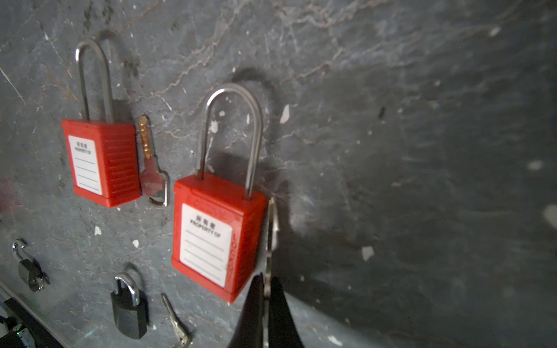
Operator: Estimate depth: the spot at <295, 183>. No need to be exact. Say it as you would aloud.
Robot: Three inches.
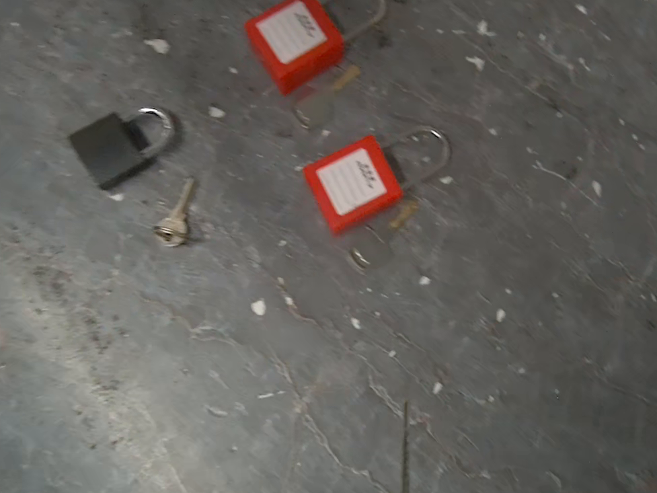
Operator: Estimate depth: the spot at <288, 479>. No need to be exact. Say it as you would aloud.
Robot: Ten inches.
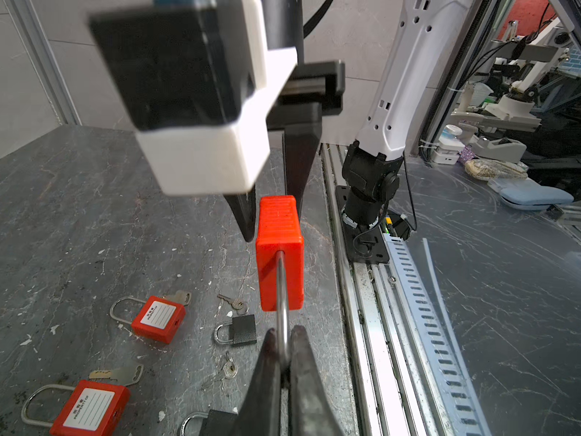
Operator: Estimate depth: the spot at <352, 299>. No need to be exact. Say it as you would aloud.
Robot: Fourteen inches.
